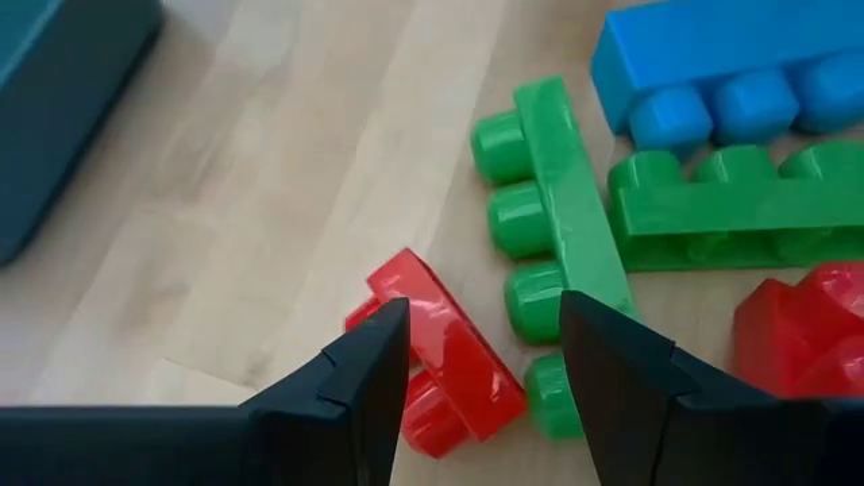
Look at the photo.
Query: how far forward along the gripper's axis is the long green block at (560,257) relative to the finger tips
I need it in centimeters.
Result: 3.4
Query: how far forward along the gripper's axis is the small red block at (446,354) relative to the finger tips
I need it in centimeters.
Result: 1.7
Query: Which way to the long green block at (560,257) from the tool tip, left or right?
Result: right
